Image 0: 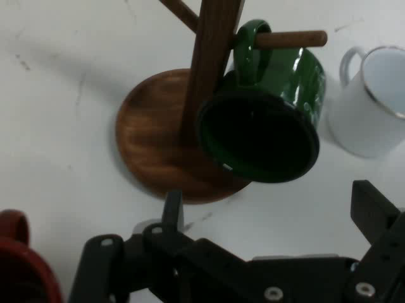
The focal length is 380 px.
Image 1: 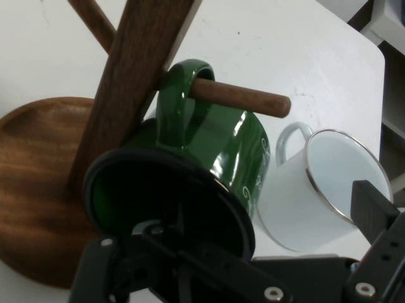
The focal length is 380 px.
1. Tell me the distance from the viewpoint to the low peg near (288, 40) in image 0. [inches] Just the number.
9.4
